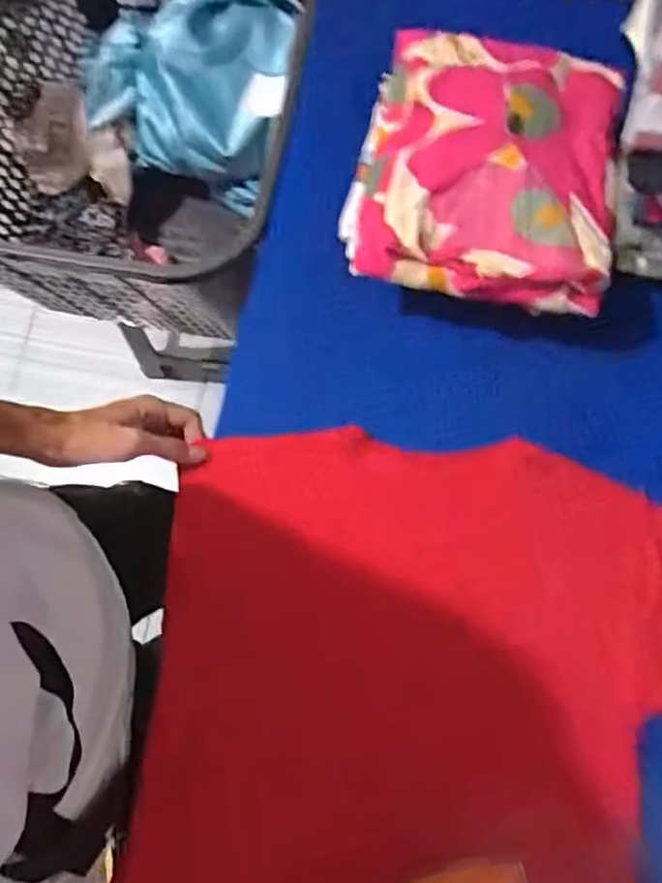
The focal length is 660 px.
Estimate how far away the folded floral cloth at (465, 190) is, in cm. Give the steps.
Edges: (338, 218), (612, 267)
True size ≈ 23.6 cm
Apparent size = √((612 - 338)² + (267 - 218)²) = 278 px
Distance = focal length · true size / apparent size = 660 · 23.6 / 278 = 56.0 cm
